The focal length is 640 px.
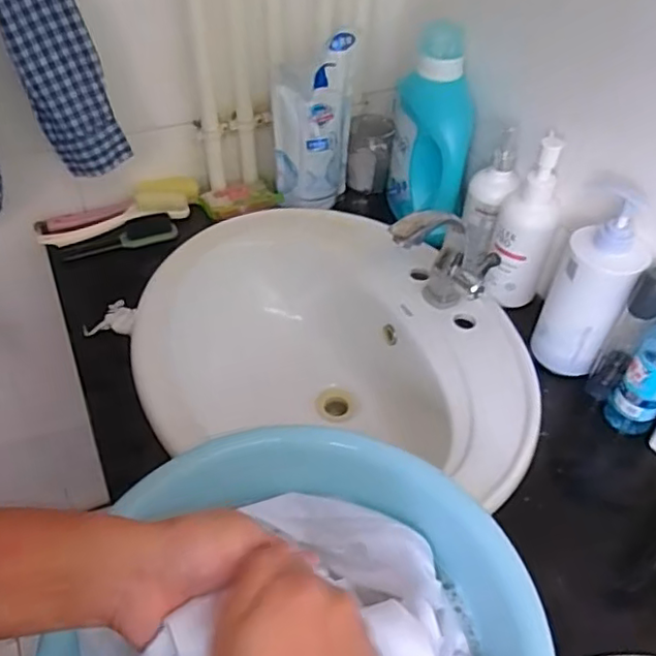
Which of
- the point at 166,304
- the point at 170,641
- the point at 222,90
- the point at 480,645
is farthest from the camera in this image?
the point at 222,90

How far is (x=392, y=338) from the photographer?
84.1 centimetres

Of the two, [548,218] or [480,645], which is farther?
[548,218]

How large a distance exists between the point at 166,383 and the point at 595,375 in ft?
1.773

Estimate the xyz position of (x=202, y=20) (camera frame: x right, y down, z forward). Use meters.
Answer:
(-0.207, -0.508, 1.054)

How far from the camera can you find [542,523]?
633mm

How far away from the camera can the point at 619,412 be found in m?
0.717

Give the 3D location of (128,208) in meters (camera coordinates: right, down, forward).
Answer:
(-0.296, -0.178, 0.938)

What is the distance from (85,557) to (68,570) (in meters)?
0.010

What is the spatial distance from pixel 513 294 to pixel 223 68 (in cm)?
69.8

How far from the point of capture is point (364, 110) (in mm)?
1018

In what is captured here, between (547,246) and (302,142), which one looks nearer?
(547,246)

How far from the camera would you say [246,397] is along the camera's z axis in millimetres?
869

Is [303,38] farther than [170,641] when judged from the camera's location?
Yes

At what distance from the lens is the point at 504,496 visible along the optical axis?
642 mm

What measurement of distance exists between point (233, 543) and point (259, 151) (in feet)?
2.518

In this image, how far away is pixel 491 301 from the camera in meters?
0.812

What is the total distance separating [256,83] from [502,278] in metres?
0.663

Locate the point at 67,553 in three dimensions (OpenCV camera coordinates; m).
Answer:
(-0.140, 0.121, 0.335)

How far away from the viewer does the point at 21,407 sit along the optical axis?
3.462 ft

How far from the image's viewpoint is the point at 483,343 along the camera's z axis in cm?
79.4

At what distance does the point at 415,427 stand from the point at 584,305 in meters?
0.259

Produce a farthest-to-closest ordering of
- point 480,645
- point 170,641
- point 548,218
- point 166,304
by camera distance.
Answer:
point 166,304, point 548,218, point 480,645, point 170,641
